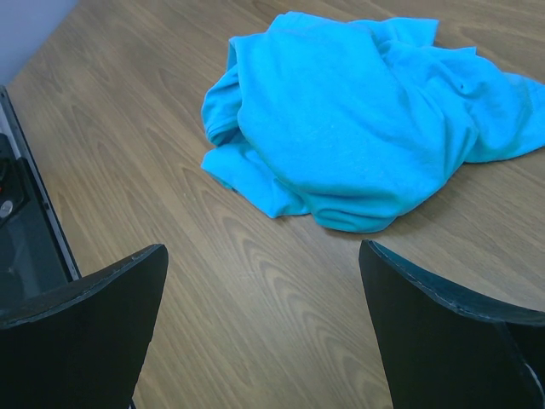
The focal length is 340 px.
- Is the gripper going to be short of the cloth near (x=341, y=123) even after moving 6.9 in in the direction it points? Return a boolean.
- False
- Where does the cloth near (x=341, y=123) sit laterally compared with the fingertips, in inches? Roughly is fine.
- 2 in right
